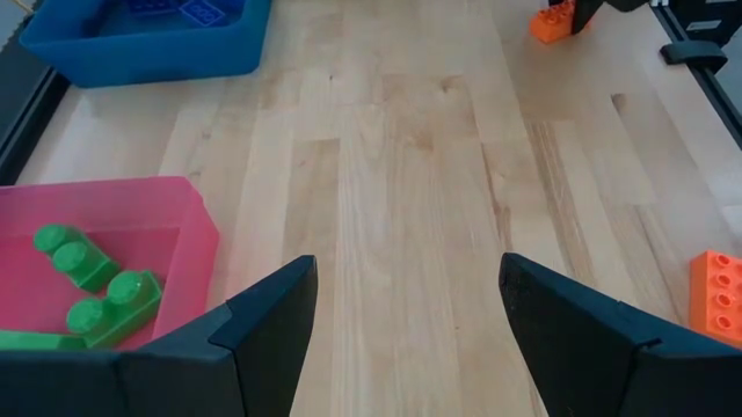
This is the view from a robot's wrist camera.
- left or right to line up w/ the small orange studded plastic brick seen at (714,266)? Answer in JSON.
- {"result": "right"}
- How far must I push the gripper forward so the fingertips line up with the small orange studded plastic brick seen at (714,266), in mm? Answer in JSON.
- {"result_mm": 147}
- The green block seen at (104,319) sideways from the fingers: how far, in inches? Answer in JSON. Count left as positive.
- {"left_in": 8.4}
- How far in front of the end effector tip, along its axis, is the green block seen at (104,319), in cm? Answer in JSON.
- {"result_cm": 13.9}
